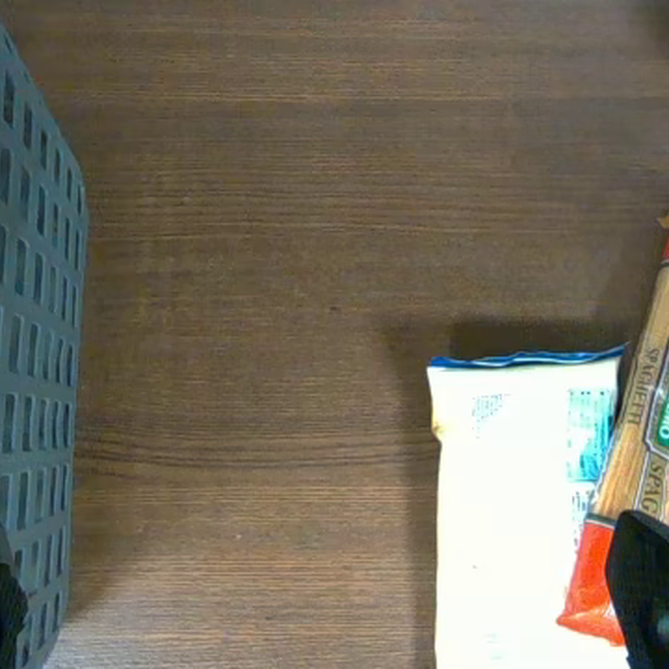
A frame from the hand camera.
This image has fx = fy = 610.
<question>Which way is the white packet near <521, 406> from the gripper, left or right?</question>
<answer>right</answer>
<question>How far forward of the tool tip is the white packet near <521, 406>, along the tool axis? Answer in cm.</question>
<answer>25.5</answer>
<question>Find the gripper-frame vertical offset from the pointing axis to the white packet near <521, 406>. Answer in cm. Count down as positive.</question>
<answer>13.6</answer>
